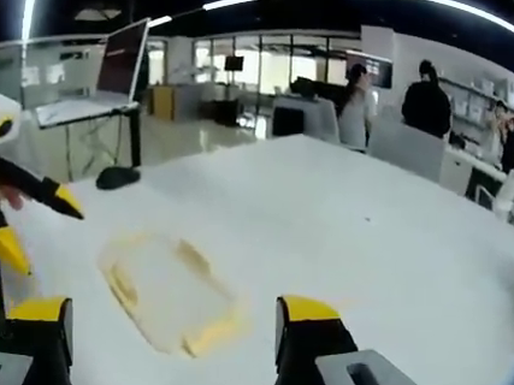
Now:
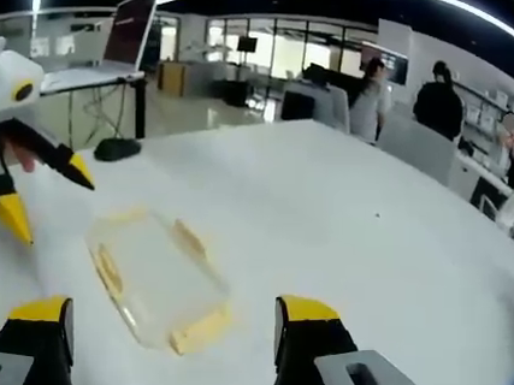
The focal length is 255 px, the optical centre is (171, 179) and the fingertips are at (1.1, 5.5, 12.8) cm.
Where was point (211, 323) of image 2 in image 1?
[220, 329]
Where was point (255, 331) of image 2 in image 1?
[260, 332]
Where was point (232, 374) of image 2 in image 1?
[242, 371]
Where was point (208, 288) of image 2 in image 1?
[215, 298]
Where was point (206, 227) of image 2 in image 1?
[207, 244]
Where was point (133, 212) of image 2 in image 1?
[138, 235]
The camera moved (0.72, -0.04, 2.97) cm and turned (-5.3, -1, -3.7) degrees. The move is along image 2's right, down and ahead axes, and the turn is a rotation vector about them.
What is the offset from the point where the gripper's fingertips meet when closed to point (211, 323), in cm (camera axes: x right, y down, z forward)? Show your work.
Same point in image 1: (220, 329)
Lens distortion: too large to triangulate
Depth ~ 20.6 cm
Right of the camera ~ 3.6 cm
Down from the camera ~ 13.3 cm
Offset = (right, down, depth) - fingertips = (3.6, 13.3, 20.6) - (1.1, 5.5, 12.8) = (2.5, 7.8, 7.8) cm
Between the fingers? no
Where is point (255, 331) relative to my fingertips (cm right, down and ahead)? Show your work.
Same point in image 1: (260, 332)
Lens distortion: too large to triangulate
Depth ~ 20.0 cm
Right of the camera ~ 7.9 cm
Down from the camera ~ 14.3 cm
Offset = (right, down, depth) - fingertips = (7.9, 14.3, 20.0) - (1.1, 5.5, 12.8) = (6.8, 8.8, 7.2) cm
Between the fingers? no
